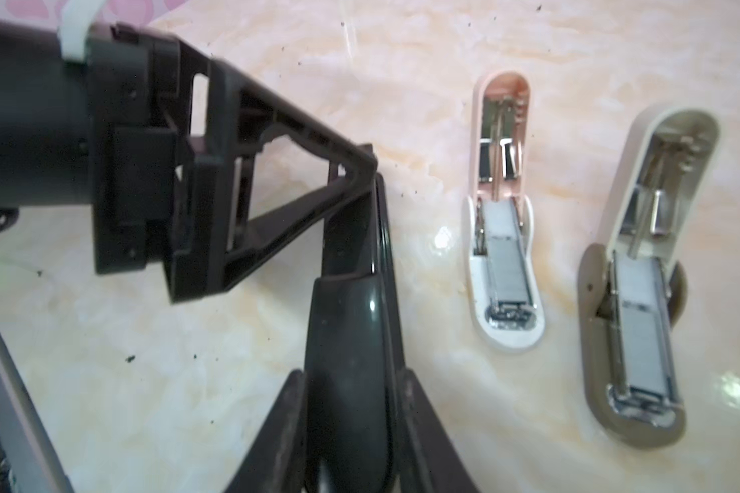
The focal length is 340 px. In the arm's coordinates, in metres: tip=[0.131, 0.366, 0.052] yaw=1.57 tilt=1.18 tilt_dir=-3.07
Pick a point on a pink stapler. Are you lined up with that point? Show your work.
Pink stapler: at (502, 234)
Where the gripper would land if lowered straight down: (369, 423)
Offset right in the picture ≈ 0.066 m
Offset up in the picture ≈ 0.063 m
Picture right, in the arm's axes = (cos(yaw), sin(yaw)) = (cos(1.57), sin(1.57)) = (0.001, 1.000)
Picture up, in the arm's axes = (-sin(yaw), cos(yaw)) = (-1.000, 0.001)
Move = offset right * picture right + offset up * picture up = 0.066 * (0.001, 1.000) + 0.063 * (-1.000, 0.001) = (-0.063, 0.066) m
Goal = tip + move = (0.131, 0.366) + (-0.063, 0.066) = (0.068, 0.432) m
Distance to move = sqrt((-0.063)^2 + 0.066^2) = 0.091 m
Lined up (within 0.02 m)? 0.091 >= 0.02, so no
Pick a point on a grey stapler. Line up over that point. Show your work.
Grey stapler: at (637, 314)
Where the gripper would land if lowered straight down: (369, 423)
Offset right in the picture ≈ 0.103 m
Offset up in the picture ≈ 0.026 m
Picture right, in the arm's axes = (cos(yaw), sin(yaw)) = (cos(1.57), sin(1.57)) = (0.001, 1.000)
Picture up, in the arm's axes = (-sin(yaw), cos(yaw)) = (-1.000, 0.001)
Move = offset right * picture right + offset up * picture up = 0.103 * (0.001, 1.000) + 0.026 * (-1.000, 0.001) = (-0.026, 0.103) m
Goal = tip + move = (0.131, 0.366) + (-0.026, 0.103) = (0.105, 0.469) m
Distance to move = sqrt((-0.026)^2 + 0.103^2) = 0.106 m
Lined up before the move (within 0.02 m)? 0.106 >= 0.02, so no
